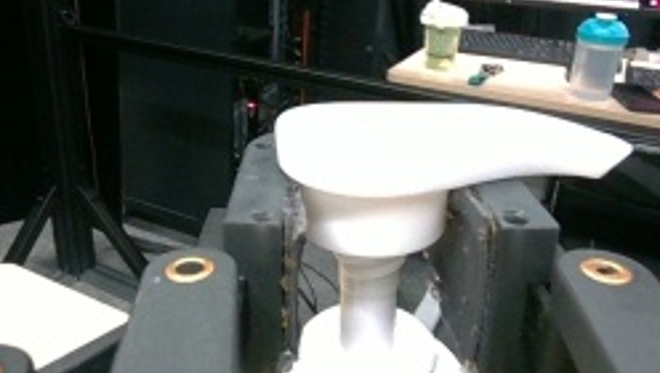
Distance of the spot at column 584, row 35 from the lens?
3.5 feet

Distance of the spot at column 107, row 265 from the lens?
5.9 feet

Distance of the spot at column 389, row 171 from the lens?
0.3 feet

